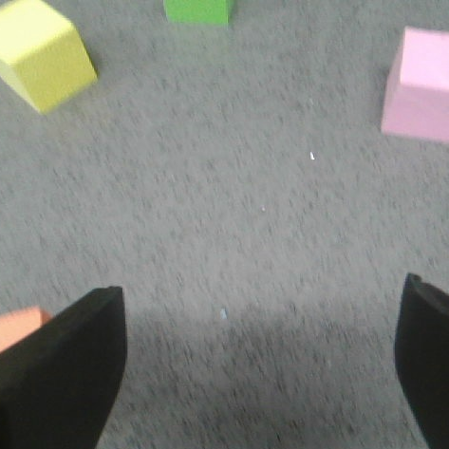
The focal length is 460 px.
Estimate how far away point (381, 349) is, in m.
0.300
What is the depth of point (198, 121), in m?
0.395
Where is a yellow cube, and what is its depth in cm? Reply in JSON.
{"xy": [32, 45], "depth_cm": 35.8}
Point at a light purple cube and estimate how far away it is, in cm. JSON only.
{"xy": [437, 90], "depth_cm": 33.4}
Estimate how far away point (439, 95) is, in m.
0.338
